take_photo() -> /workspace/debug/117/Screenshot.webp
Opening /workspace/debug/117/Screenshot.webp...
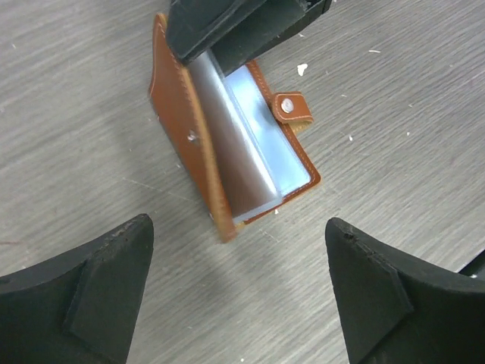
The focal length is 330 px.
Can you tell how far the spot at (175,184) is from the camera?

213 millimetres or so.

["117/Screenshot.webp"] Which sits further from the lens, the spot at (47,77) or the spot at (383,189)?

The spot at (383,189) is more distant.

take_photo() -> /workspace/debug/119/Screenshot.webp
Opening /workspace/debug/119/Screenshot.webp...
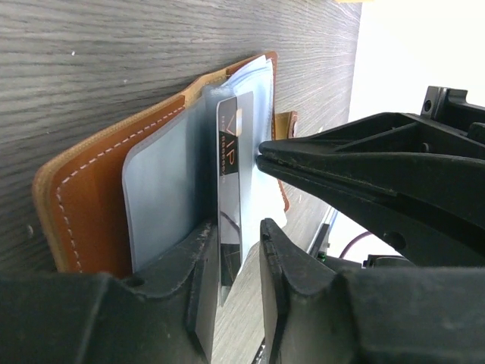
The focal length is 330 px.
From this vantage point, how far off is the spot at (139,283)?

Somewhere near 74 millimetres.

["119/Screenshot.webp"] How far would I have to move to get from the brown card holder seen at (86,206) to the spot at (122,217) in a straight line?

14 millimetres

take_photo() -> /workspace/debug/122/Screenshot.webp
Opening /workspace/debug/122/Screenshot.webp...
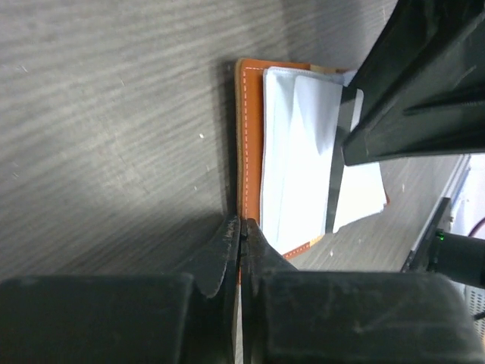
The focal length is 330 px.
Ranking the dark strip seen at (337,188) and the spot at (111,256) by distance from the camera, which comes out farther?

The dark strip seen at (337,188).

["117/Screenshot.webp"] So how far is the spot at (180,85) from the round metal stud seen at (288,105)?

It comes to 76 millimetres.

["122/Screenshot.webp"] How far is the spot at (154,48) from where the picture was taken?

It's roughly 114 millimetres from the lens.

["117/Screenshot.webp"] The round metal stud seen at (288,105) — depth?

I'd say 211 millimetres.

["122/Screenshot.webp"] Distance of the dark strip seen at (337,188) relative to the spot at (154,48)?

The distance is about 129 millimetres.

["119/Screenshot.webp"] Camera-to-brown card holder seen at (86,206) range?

Looks like 81 millimetres.

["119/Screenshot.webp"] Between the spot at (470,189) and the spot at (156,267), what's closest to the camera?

The spot at (156,267), it seems.

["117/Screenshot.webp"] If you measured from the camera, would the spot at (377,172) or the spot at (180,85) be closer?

The nearer one is the spot at (180,85).

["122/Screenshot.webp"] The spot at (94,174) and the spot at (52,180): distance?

Roughly 12 millimetres in a straight line.

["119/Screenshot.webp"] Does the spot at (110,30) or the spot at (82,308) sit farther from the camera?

The more distant is the spot at (110,30).

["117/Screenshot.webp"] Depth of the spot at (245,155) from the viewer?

159 millimetres, roughly.

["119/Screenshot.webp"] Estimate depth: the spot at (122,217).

Estimated at 93 millimetres.

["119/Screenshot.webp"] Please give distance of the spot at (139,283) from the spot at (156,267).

Around 13 millimetres.

